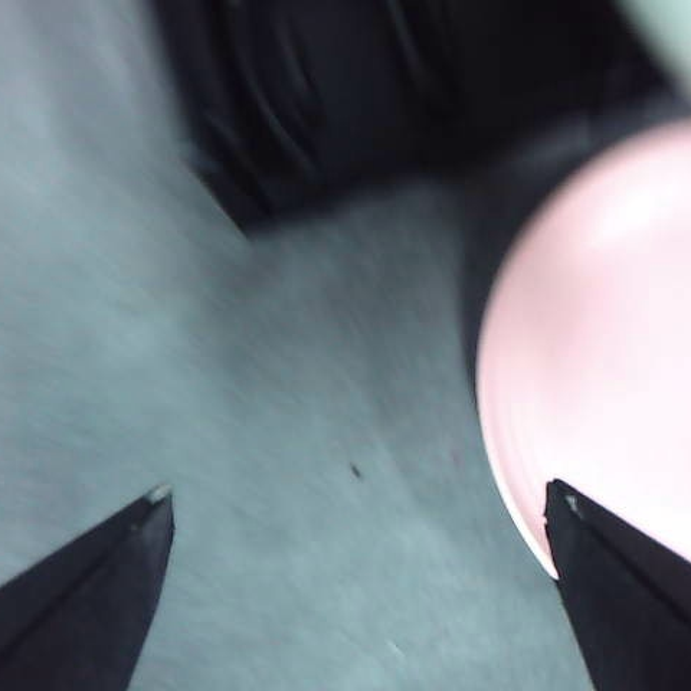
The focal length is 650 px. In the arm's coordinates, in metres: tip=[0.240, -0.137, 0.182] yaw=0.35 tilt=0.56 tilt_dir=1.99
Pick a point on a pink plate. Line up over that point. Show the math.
Pink plate: pixel (645, 349)
Where the gripper would land: (381, 490)
Offset right in the image ≈ 0.111 m
Offset up in the image ≈ 0.057 m
Image right, in the arm's axes = (cos(yaw), sin(yaw)) = (cos(0.35), sin(0.35)) = (0.939, 0.343)
Image up, in the arm's axes = (-sin(yaw), cos(yaw)) = (-0.343, 0.939)
Move = offset right × image right + offset up × image up = 0.111 × (0.939, 0.343) + 0.057 × (-0.343, 0.939) = (0.085, 0.092) m
Goal = tip + move = (0.240, -0.137) + (0.085, 0.092) = (0.325, -0.045) m
Distance to move = √(0.085² + 0.092²) = 0.125 m
Lined up to begin with (within 0.02 m)? 0.125 ≥ 0.02, so no
